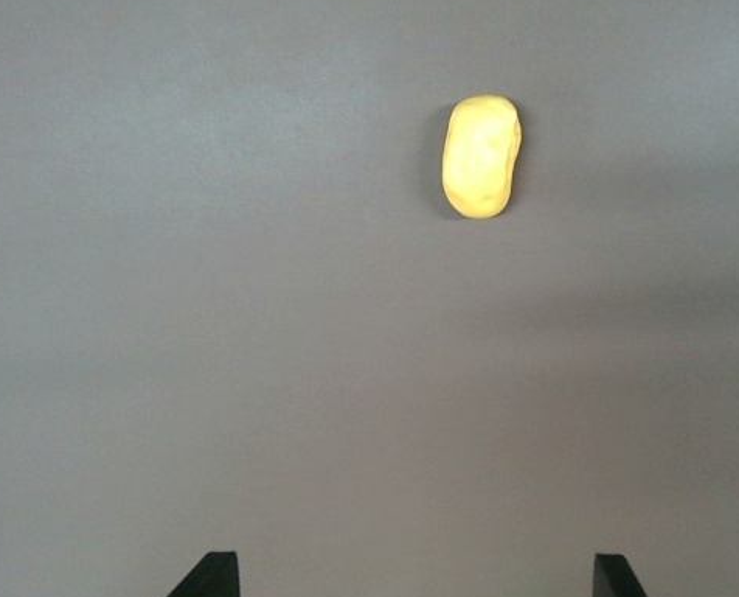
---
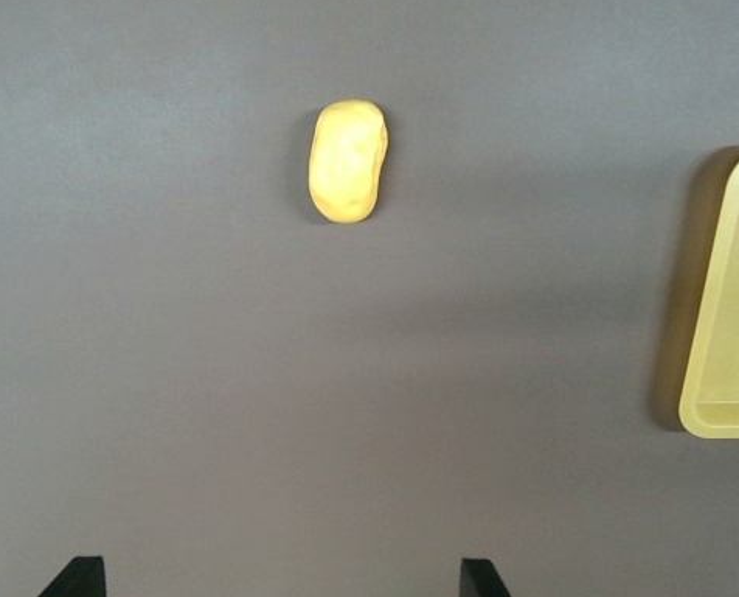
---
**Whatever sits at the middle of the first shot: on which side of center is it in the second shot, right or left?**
Left.

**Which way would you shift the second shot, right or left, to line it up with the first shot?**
Right.

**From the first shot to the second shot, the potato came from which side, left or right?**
Right.

